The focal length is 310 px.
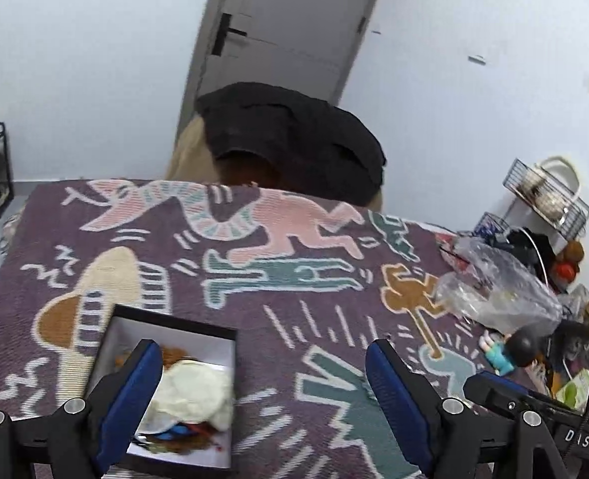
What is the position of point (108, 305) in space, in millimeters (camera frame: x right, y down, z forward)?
(-185, 65, 262)

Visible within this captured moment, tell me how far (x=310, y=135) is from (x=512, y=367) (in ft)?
2.043

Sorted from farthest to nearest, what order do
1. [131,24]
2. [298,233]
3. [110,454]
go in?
1. [131,24]
2. [298,233]
3. [110,454]

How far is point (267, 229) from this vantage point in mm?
467

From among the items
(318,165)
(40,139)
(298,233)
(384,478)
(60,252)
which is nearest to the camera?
(384,478)

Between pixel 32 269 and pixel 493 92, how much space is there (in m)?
1.326

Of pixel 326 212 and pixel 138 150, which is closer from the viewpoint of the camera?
pixel 326 212

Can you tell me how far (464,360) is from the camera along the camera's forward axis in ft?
1.244

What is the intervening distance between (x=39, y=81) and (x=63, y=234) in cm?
143.3

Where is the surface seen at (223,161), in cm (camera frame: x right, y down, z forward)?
(-14.5, -16.3, 61.7)

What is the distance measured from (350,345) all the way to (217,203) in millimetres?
278

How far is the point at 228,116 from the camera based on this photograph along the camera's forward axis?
0.606 metres

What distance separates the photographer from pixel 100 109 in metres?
1.258

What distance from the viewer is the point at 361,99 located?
61.39 inches

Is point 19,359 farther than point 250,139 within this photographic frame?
No

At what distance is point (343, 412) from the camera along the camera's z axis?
262 millimetres

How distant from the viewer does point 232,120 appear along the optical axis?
0.605 metres

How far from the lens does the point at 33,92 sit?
3.303 feet

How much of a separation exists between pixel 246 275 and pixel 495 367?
1.348 ft

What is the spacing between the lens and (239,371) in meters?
0.265

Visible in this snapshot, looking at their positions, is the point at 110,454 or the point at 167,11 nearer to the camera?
the point at 110,454

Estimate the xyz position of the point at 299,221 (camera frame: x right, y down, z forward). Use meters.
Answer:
(0.009, -0.029, 0.502)

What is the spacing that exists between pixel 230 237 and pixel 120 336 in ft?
0.758
